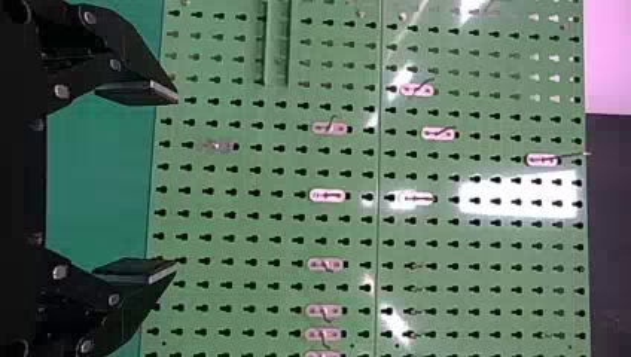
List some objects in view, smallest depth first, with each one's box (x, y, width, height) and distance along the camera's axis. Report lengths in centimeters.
pink pegboard hook: [307, 257, 37, 15], 75.5 cm
pink pegboard hook: [310, 189, 37, 15], 76.3 cm
green metal pegboard: [143, 0, 446, 357], 76.9 cm
pink pegboard hook: [421, 126, 36, 15], 78.8 cm
pink pegboard hook: [400, 83, 36, 14], 79.3 cm
pink pegboard hook: [525, 152, 66, 15], 79.9 cm

